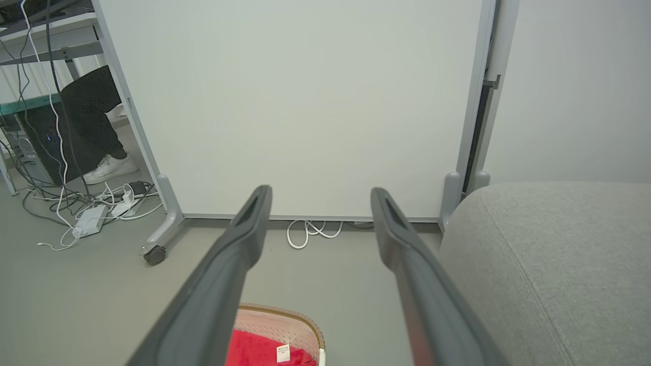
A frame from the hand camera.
**Work out how far point (x=437, y=200) is from the camera's viewpoint. [inches]**
30.2 inches.

**Work out how far point (x=115, y=98) is from the camera's viewpoint. [inches]**
58.7 inches.

**Work out how far point (x=135, y=256) is from the camera's viewpoint. [inches]**
33.9 inches.

**Work out how far point (x=177, y=154) is from the camera's viewpoint. [inches]**
32.2 inches.

**Work out how far point (x=437, y=245) is from the camera's viewpoint. [inches]**
31.0 inches.

